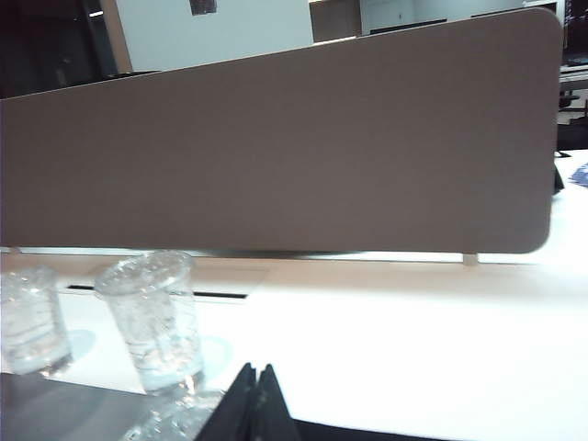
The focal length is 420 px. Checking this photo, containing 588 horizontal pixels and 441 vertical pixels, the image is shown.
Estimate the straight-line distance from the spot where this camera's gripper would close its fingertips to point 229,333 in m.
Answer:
0.492

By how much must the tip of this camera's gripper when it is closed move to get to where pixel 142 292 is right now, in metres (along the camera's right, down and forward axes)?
(-0.137, 0.031, 0.296)

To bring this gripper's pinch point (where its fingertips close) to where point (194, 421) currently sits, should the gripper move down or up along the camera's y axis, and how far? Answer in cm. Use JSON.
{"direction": "down", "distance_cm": 9.1}

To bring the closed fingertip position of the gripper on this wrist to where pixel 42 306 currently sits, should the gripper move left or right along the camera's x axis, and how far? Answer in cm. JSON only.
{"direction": "left", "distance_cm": 30.3}

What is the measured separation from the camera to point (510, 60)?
529 millimetres

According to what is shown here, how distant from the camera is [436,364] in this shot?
455 millimetres

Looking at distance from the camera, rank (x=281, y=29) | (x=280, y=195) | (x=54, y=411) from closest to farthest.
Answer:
(x=54, y=411)
(x=280, y=195)
(x=281, y=29)

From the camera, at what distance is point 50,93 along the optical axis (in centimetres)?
76.2

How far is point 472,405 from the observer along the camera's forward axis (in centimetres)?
39.4

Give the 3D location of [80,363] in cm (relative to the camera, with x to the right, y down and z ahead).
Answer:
(-28.5, 18.8, 54.7)

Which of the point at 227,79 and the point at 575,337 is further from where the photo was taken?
the point at 227,79

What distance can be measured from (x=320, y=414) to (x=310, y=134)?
0.401m

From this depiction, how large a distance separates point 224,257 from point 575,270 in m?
0.586

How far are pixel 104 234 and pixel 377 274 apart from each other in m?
0.565

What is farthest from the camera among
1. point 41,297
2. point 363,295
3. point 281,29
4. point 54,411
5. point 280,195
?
point 281,29

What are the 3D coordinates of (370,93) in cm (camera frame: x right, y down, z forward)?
(10.2, -17.9, 59.6)

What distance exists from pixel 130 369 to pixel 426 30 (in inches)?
22.46

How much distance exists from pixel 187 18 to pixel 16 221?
5.818 feet

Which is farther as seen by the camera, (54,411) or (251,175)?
(251,175)

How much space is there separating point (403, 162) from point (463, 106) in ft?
0.360

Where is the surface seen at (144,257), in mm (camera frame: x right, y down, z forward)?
(-164, 41, 444)

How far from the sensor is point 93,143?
778mm

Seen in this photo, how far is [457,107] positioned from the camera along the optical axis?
57.0 centimetres

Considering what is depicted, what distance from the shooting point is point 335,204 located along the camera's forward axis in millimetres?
684

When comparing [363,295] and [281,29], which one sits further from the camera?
[281,29]

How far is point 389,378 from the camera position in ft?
1.458

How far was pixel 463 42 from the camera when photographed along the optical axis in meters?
0.537
